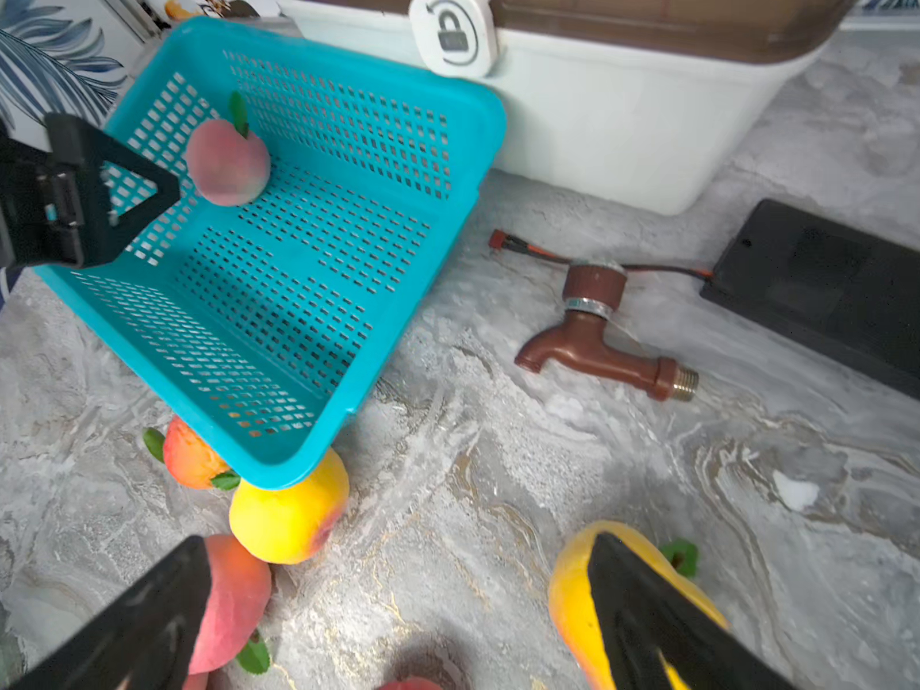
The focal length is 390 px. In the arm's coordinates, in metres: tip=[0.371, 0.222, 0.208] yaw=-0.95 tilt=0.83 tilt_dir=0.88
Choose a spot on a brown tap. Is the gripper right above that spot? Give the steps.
Brown tap: at (602, 347)
Where the gripper would land: (478, 509)
Gap right in the image ≈ 0.090 m
Gap up in the image ≈ 0.097 m
Image right, in the arm's axes = (cos(yaw), sin(yaw)) = (cos(-0.95), sin(-0.95)) = (0.582, -0.813)
Image up, in the arm's axes = (-sin(yaw), cos(yaw)) = (0.813, 0.582)
Move = gap right × image right + gap up × image up = 0.090 × (0.582, -0.813) + 0.097 × (0.813, 0.582) = (0.131, -0.017) m
Target = tip + move = (0.371, 0.222) + (0.131, -0.017) = (0.502, 0.205) m
Distance to move = √(0.131² + (-0.017)²) = 0.132 m
Lined up (within 0.02 m)? 0.132 ≥ 0.02, so no
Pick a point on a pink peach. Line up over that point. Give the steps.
Pink peach: at (226, 161)
Where the gripper would land: (478, 509)
Gap right in the image ≈ -0.218 m
Gap up in the image ≈ 0.285 m
Image right, in the arm's axes = (cos(yaw), sin(yaw)) = (cos(-0.95), sin(-0.95)) = (0.582, -0.813)
Image up, in the arm's axes = (-sin(yaw), cos(yaw)) = (0.813, 0.582)
Move = gap right × image right + gap up × image up = -0.218 × (0.582, -0.813) + 0.285 × (0.813, 0.582) = (0.105, 0.343) m
Target = tip + move = (0.371, 0.222) + (0.105, 0.343) = (0.476, 0.565) m
Distance to move = √(0.105² + 0.343²) = 0.359 m
Lined up to begin with (within 0.02 m)? 0.359 ≥ 0.02, so no
